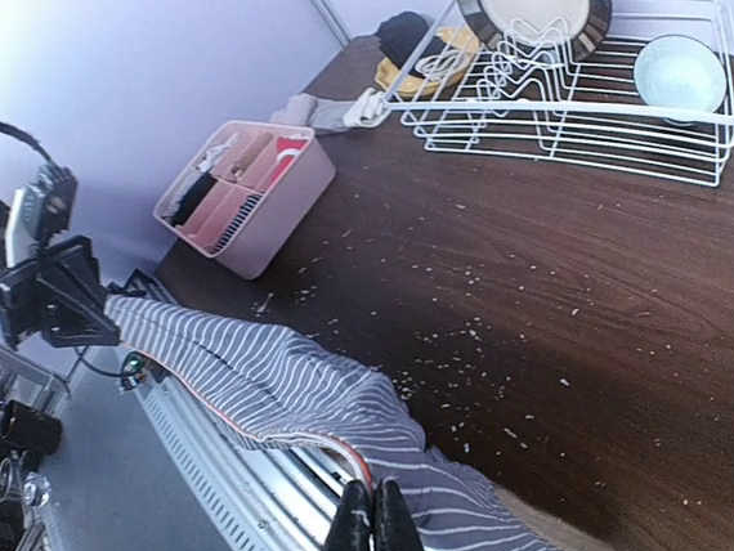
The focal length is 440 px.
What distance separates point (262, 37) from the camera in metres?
0.835

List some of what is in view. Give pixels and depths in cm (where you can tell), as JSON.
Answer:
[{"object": "pink organiser", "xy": [242, 191], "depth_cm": 65.8}, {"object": "underwear", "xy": [298, 385]}]

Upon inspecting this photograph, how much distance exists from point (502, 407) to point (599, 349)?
0.330ft

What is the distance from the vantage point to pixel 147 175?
787mm

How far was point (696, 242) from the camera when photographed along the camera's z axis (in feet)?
1.112

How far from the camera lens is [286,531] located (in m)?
0.393

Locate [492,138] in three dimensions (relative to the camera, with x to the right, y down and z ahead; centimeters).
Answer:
(16.4, -17.9, 53.7)

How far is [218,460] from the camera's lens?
0.478 m

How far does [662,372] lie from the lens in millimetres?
306

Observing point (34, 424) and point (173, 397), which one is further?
point (34, 424)

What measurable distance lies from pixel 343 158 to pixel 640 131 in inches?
17.07

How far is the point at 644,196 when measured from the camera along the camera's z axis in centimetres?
39.1

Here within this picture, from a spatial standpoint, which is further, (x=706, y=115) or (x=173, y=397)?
(x=173, y=397)

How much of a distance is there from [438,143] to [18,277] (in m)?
0.519

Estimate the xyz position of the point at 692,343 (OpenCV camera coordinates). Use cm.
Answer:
(28.0, 6.0, 30.2)

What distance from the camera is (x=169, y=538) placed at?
44.8cm

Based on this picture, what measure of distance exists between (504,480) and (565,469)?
0.053m

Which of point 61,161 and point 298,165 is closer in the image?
point 298,165
